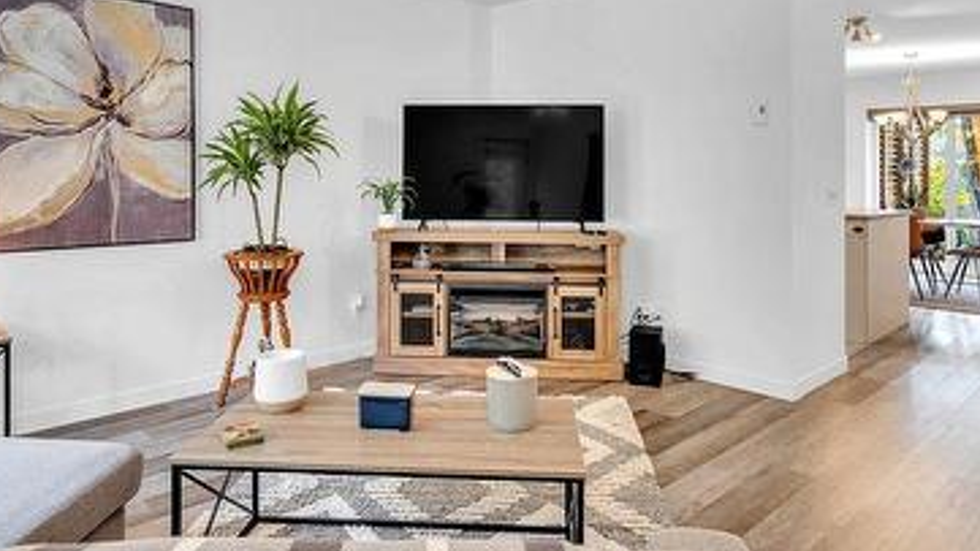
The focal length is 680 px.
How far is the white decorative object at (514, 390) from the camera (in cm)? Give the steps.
Edges: (510, 358), (510, 432)
True span ≈ 20.2 cm
Span in the image = 432 − 358 = 74 px
Depth = focal length × true span / span in the image = 680 × 20.2 / 74 = 185.6 cm
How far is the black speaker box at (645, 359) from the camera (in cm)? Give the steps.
Edges: (647, 324), (642, 386)
True span ≈ 34.1 cm
Span in the image = √((647 − 642)² + (386 − 324)²) = 62 px
Depth = focal length × true span / span in the image = 680 × 34.1 / 62 = 374.0 cm
